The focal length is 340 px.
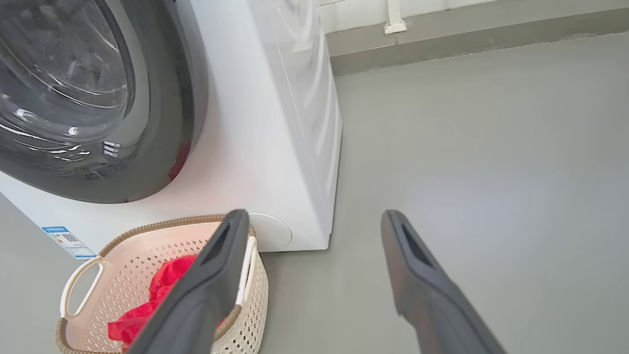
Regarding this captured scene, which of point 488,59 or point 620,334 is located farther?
point 488,59

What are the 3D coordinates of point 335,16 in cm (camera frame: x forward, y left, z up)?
(113.5, -7.2, 55.5)

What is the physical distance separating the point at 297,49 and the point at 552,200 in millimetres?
463

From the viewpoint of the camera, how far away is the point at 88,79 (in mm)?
428

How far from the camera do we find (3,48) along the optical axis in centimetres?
41.9

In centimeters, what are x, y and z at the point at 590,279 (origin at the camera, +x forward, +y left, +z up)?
(43.3, -35.2, -13.1)

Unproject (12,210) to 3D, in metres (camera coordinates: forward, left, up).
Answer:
(0.957, 0.918, -0.103)

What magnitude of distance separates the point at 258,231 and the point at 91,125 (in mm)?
290

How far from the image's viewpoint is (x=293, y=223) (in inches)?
20.40

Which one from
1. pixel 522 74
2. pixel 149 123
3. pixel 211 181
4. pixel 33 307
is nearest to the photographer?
pixel 149 123

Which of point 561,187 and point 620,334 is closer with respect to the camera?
point 620,334

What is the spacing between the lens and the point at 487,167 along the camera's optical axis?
0.62 metres

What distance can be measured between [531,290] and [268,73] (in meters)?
0.43

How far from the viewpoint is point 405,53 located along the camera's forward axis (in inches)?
40.54

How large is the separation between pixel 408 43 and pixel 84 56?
0.87 metres

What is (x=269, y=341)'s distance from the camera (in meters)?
0.48

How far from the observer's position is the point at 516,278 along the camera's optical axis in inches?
18.10

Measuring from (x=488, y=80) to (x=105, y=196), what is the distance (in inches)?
34.43

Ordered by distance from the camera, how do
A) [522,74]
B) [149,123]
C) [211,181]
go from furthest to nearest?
[522,74] > [211,181] > [149,123]

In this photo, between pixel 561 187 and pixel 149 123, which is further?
pixel 561 187

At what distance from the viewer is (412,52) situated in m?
1.02

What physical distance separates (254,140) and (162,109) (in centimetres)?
11.6

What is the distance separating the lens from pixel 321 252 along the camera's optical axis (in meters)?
0.57
